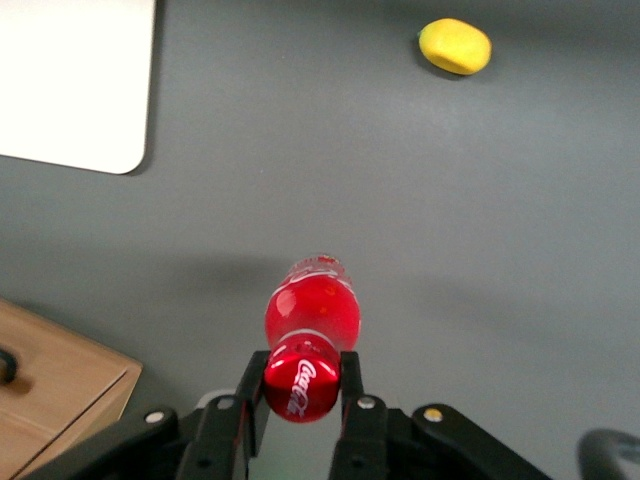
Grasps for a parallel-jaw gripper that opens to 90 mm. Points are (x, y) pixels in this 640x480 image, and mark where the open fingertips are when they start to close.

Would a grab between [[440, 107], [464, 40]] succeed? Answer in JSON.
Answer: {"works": false, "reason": "finger_hits_object"}

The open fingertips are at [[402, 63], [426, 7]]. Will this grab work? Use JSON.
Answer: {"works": false, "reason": "slips"}

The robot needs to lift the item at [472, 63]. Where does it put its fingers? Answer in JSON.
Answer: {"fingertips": [[441, 78], [462, 20]]}

